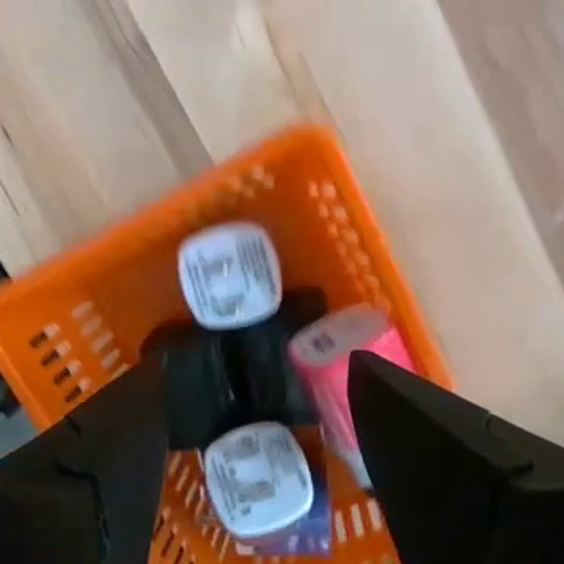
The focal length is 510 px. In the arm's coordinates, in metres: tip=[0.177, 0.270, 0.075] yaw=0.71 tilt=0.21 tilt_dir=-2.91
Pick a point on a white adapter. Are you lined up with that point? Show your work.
White adapter: pixel (230, 274)
Where the gripper would land: (290, 293)
Gap right in the picture ≈ -0.018 m
Gap up in the picture ≈ 0.009 m
Picture right, in the arm's axes = (cos(yaw), sin(yaw)) = (cos(0.71), sin(0.71)) = (0.758, 0.652)
Picture up, in the arm's axes = (-sin(yaw), cos(yaw)) = (-0.652, 0.758)
Move = gap right × picture right + gap up × picture up = -0.018 × (0.758, 0.652) + 0.009 × (-0.652, 0.758) = (-0.020, -0.005) m
Goal = tip + move = (0.177, 0.270) + (-0.020, -0.005) = (0.157, 0.265) m
Distance to move = √((-0.020)² + (-0.005)²) = 0.021 m
Lined up (within 0.02 m)? 0.021 ≥ 0.02, so no
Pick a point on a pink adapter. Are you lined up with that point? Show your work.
Pink adapter: pixel (336, 349)
Where the gripper would land: (290, 293)
Gap right in the picture ≈ 0.014 m
Gap up in the picture ≈ -0.010 m
Picture right, in the arm's axes = (cos(yaw), sin(yaw)) = (cos(0.71), sin(0.71)) = (0.758, 0.652)
Picture up, in the arm's axes = (-sin(yaw), cos(yaw)) = (-0.652, 0.758)
Move = gap right × picture right + gap up × picture up = 0.014 × (0.758, 0.652) + (-0.010) × (-0.652, 0.758) = (0.017, 0.002) m
Goal = tip + move = (0.177, 0.270) + (0.017, 0.002) = (0.194, 0.272) m
Distance to move = √(0.017² + 0.002²) = 0.017 m
Lined up (within 0.02 m)? 0.017 < 0.02, so yes
